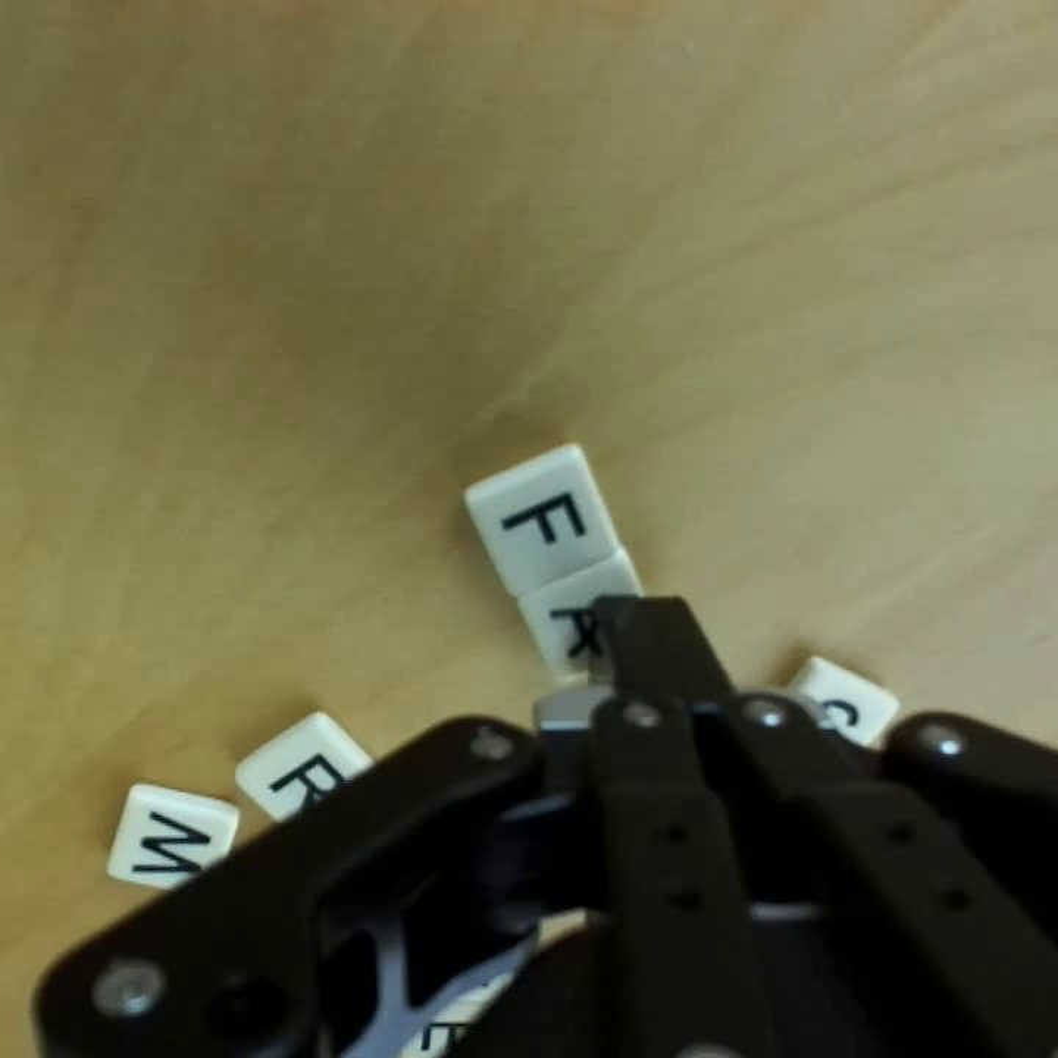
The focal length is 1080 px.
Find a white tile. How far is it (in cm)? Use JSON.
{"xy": [535, 504], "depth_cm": 15.8}
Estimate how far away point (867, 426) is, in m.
0.16
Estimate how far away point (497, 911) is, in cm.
12.3
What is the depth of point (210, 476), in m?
0.16
